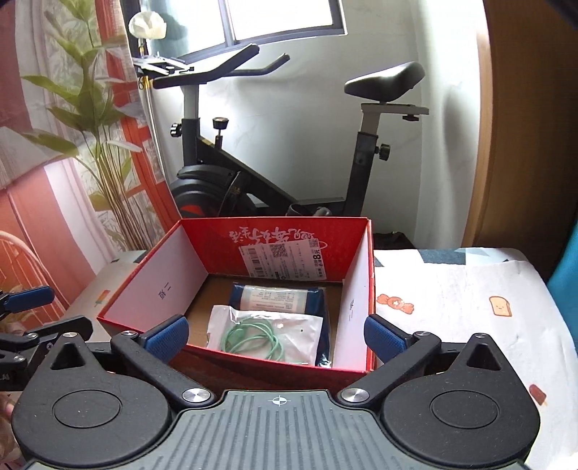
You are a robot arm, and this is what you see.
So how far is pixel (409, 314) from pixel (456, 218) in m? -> 0.431 metres.
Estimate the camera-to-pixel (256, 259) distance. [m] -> 0.435 metres.
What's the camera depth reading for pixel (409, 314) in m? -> 0.359 metres.
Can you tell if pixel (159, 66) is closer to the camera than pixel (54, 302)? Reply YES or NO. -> NO.
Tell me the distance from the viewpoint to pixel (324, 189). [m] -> 1.148 metres.
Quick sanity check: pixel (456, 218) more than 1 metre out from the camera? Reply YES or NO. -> NO.
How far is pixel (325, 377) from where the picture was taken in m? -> 0.193 metres.
